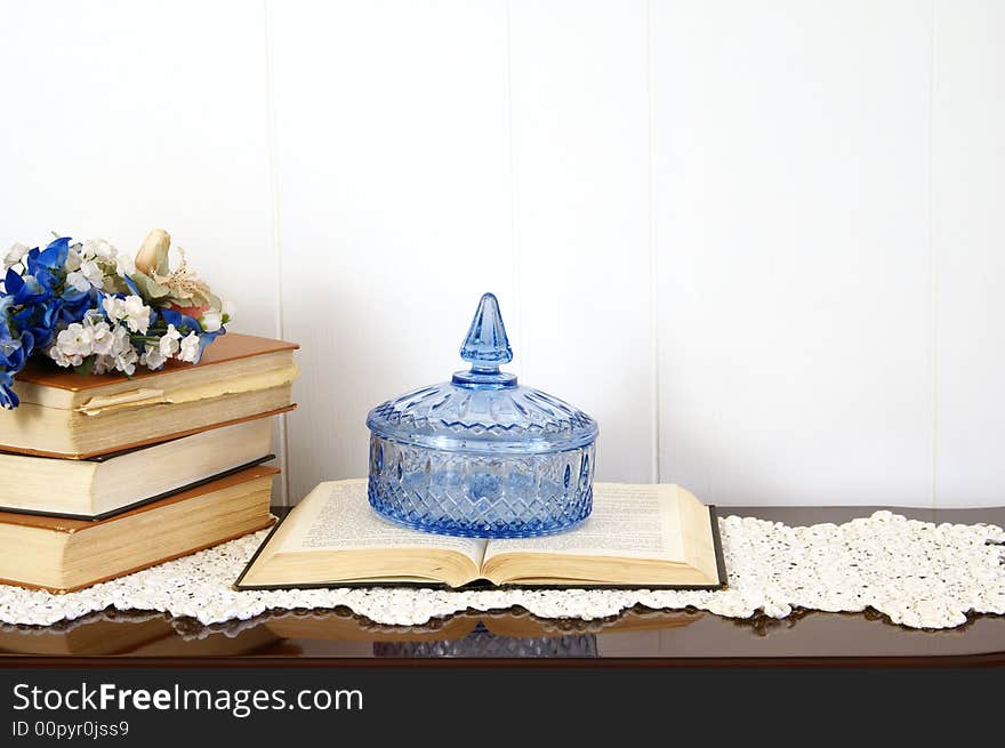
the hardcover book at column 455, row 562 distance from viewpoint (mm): 1010
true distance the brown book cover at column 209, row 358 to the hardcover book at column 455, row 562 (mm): 211
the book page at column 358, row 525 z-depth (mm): 1073
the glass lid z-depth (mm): 1082
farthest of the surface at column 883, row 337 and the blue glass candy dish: surface at column 883, row 337
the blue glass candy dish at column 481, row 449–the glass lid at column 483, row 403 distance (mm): 42
